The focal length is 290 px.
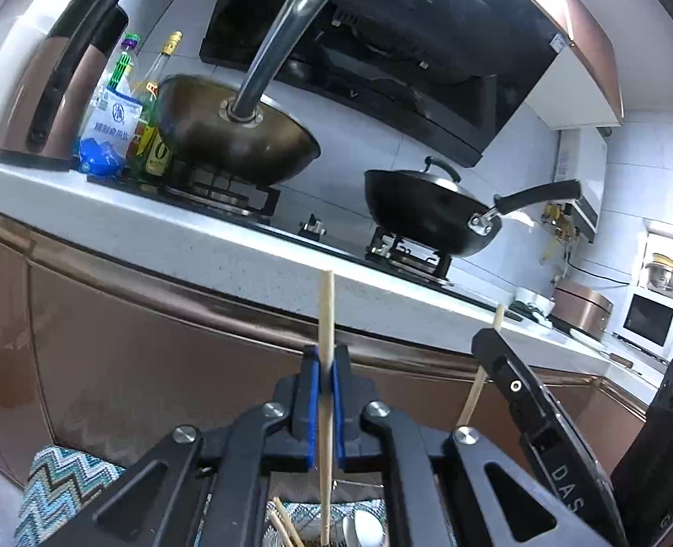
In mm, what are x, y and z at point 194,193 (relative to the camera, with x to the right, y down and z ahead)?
(-237, -136, 429)

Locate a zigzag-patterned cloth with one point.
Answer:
[56, 482]

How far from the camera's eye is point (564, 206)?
918 millimetres

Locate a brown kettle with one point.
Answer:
(58, 102)

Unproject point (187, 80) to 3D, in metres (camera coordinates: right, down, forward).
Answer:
(-0.206, -0.273, 0.298)

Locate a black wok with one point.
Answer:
(424, 206)

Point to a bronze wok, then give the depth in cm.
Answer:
(237, 135), 35.8 cm

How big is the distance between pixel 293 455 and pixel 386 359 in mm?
225

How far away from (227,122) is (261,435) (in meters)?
0.384

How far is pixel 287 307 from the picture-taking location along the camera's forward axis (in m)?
0.233

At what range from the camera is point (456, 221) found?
1.571 ft

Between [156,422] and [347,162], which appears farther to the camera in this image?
[347,162]

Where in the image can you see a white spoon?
(366, 532)

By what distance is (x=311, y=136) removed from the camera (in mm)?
416

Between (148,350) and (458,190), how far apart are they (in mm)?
507

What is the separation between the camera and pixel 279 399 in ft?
0.287

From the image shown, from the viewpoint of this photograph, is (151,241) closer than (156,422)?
Yes

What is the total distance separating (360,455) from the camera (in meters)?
0.065

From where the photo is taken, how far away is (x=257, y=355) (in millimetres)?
245

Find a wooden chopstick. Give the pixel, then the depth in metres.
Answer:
(327, 318), 0.119 metres

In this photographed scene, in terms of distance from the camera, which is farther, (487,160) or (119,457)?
(487,160)

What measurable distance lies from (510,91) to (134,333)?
978 millimetres

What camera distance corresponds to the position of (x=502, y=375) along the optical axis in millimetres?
118
